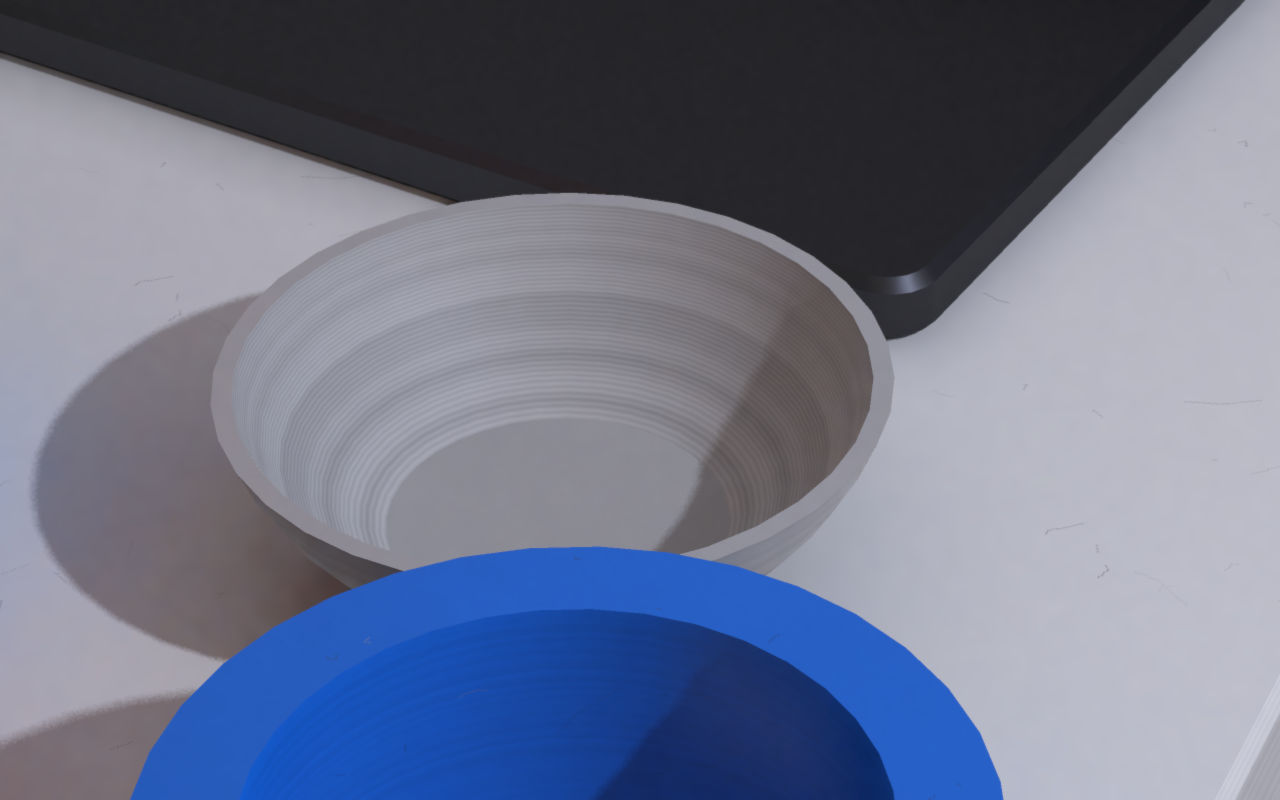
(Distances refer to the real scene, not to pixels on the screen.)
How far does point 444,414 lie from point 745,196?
0.071m

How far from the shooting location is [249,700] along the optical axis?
417mm

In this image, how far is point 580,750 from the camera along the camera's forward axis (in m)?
0.444

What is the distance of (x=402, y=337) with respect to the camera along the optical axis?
1.757 ft

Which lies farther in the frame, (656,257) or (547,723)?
(656,257)

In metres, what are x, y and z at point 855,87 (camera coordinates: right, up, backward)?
(0.037, 0.054, -0.603)

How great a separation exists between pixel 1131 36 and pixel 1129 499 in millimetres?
121

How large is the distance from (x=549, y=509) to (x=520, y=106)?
104 mm

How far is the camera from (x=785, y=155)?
0.585 m

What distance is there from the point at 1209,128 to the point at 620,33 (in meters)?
0.105

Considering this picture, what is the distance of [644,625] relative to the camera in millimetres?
430

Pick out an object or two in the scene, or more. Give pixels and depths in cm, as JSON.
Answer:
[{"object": "bowl", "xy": [552, 387], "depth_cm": 54.0}]

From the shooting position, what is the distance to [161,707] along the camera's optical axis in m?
0.490

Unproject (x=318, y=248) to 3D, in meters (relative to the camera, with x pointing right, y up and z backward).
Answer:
(-0.054, 0.025, -0.586)

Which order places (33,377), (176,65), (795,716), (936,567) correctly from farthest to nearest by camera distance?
1. (176,65)
2. (33,377)
3. (936,567)
4. (795,716)

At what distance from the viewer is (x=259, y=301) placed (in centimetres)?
51.9

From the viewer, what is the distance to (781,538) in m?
0.474

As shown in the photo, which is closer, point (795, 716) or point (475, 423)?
point (795, 716)
